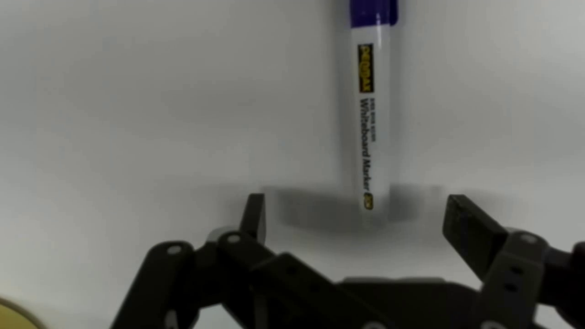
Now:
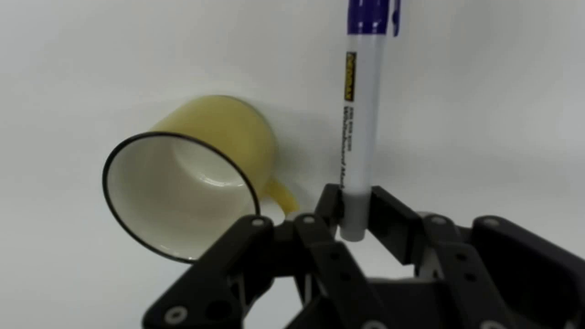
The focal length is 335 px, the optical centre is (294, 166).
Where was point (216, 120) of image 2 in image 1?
out of view
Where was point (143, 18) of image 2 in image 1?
out of view
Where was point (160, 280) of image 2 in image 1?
out of view
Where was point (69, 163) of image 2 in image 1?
out of view
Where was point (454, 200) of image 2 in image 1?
out of view
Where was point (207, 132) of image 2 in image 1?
out of view
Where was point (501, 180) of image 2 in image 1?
out of view
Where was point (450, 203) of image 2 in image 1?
out of view
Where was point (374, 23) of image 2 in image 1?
moved
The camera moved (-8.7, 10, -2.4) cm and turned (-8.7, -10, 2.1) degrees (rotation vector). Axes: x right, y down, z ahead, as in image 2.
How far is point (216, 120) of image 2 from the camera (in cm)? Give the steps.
Same point in image 1: out of view, so can't triangulate
Depth by eye ≈ 20.6 cm
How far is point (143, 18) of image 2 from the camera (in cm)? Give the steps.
Same point in image 1: out of view, so can't triangulate
Depth by eye ≈ 22.9 cm
